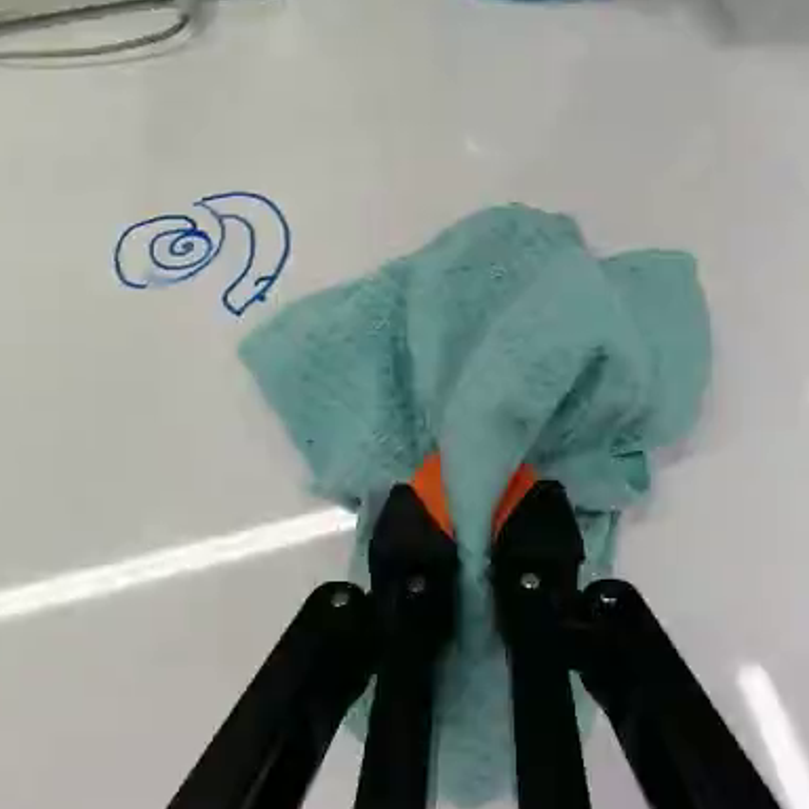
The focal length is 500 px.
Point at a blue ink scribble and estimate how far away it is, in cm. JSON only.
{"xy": [184, 247], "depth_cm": 25.6}
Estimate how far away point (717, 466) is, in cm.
21.7
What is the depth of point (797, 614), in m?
0.193
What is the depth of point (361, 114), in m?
0.299
